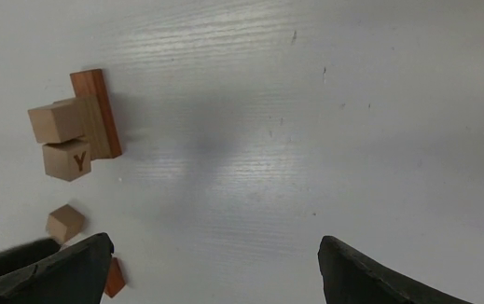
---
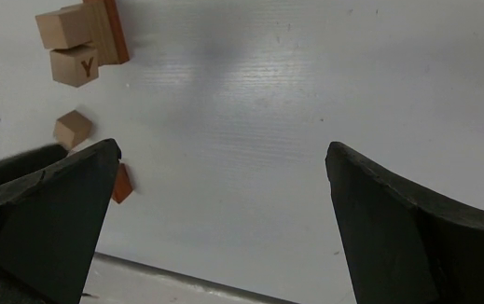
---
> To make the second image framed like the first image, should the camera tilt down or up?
up
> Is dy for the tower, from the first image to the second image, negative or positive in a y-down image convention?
negative
